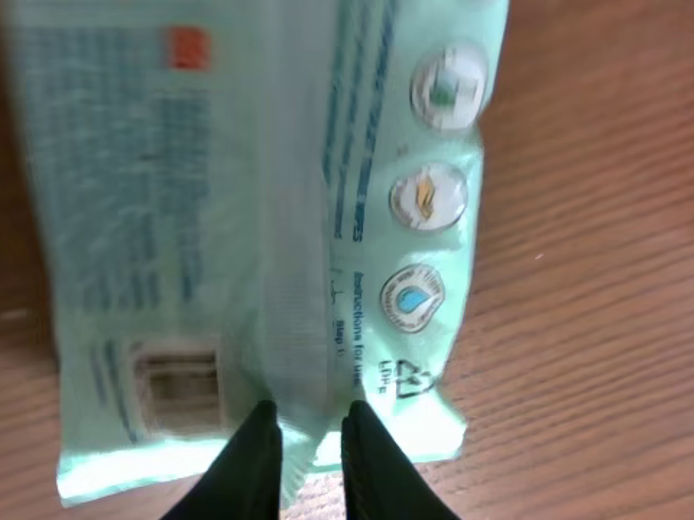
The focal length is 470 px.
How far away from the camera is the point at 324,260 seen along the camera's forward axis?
95 millimetres

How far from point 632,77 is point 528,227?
0.130ft

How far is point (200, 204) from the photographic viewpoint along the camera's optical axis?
89mm

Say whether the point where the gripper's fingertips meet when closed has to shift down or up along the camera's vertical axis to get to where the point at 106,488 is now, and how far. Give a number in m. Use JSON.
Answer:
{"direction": "down", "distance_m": 0.019}

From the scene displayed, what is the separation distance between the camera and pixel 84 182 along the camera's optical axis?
0.09 metres

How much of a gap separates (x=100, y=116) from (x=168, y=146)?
0.043ft

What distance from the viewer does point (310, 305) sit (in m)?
0.10

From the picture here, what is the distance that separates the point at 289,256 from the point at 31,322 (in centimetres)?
5.5

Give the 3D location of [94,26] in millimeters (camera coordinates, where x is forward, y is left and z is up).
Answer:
(77, 44, 41)

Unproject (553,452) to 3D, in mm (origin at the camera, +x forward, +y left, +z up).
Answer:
(137, -58, -55)

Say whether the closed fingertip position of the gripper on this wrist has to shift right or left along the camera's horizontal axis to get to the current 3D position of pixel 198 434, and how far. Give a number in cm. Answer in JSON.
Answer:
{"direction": "left", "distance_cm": 2.4}

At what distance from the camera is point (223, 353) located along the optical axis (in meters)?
0.10

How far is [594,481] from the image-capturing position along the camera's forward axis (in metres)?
0.14

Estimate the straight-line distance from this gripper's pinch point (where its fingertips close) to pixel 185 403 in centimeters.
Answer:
2.7

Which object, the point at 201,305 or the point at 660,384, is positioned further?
the point at 660,384

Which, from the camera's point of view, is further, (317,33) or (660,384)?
(660,384)

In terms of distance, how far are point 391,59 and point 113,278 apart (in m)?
0.07

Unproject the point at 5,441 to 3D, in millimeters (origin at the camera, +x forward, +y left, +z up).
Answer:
(96, 75, -40)

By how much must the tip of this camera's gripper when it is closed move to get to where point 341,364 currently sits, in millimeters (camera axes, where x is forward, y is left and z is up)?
(7, -8, 11)

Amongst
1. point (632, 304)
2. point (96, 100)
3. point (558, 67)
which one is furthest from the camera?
point (632, 304)

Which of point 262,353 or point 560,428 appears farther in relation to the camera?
point 560,428

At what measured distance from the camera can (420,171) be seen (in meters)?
0.10

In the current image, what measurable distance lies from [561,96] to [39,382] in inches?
5.08

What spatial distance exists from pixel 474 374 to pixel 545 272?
0.03m

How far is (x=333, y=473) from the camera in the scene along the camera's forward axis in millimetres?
119

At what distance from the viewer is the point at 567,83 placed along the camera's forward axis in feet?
0.35

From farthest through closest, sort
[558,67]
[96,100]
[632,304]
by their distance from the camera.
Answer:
[632,304]
[558,67]
[96,100]
